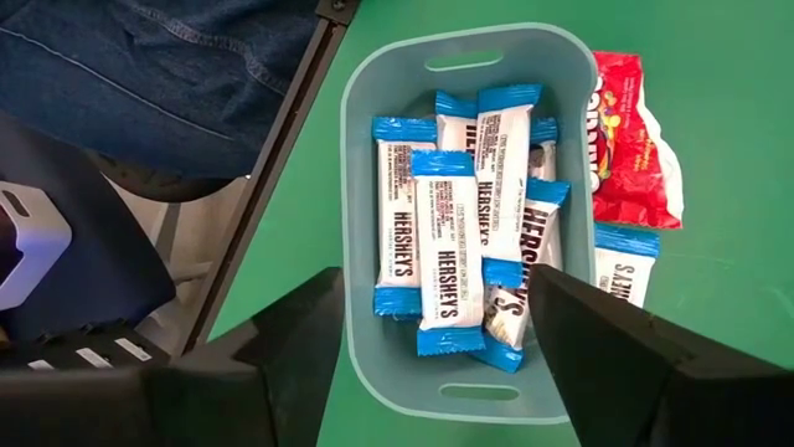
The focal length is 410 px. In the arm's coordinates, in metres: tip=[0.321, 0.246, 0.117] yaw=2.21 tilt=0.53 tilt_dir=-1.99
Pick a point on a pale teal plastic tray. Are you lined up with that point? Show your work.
Pale teal plastic tray: pixel (361, 113)
Where the gripper would land: (466, 280)
Error right in the image ≈ -0.045 m
Error up in the image ≈ 0.076 m
Image right, in the arm's axes = (cos(yaw), sin(yaw)) = (cos(2.21), sin(2.21)) = (-0.597, 0.803)
Image up, in the arm's axes = (-sin(yaw), cos(yaw)) = (-0.803, -0.597)
Move = error right · image right + error up · image up = -0.045 · (-0.597, 0.803) + 0.076 · (-0.803, -0.597) = (-0.034, -0.082) m
Target = tip + move = (0.321, 0.246) + (-0.034, -0.082) = (0.287, 0.164) m
Distance to move = √((-0.034)² + (-0.082)²) = 0.089 m
Lined up (within 0.02 m)? 0.089 ≥ 0.02, so no
